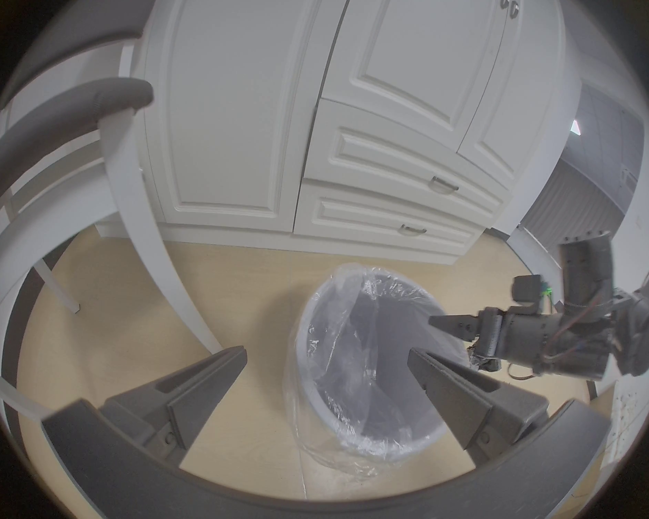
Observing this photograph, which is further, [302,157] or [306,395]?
[302,157]

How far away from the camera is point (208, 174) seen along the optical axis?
1.208ft

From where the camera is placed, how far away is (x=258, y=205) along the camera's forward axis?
0.454m

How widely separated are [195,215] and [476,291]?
1.187 m

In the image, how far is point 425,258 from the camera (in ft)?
2.376

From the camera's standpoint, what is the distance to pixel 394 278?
27.7cm

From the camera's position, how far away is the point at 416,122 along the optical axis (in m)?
0.334

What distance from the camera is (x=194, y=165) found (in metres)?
0.343

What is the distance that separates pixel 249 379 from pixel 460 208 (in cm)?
77.6

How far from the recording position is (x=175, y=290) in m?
0.162

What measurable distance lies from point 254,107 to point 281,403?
59.9cm

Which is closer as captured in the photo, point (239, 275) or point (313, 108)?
point (313, 108)

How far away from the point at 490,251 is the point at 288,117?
169.0cm

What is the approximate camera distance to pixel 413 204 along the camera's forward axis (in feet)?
1.646

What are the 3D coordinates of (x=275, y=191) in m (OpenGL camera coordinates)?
(-0.126, 0.175, -0.434)

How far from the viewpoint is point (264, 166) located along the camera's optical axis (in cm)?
38.3

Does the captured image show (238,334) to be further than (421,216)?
No

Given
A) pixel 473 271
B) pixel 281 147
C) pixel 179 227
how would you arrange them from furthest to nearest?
pixel 473 271 > pixel 179 227 > pixel 281 147

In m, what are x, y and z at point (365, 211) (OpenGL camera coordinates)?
(0.121, 0.143, -0.513)

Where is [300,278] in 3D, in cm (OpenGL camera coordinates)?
(-7.3, -5.7, -52.6)

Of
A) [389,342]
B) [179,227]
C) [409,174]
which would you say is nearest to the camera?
[389,342]

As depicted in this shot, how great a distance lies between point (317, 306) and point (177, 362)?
1.149ft

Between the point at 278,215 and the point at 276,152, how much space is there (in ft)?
0.567
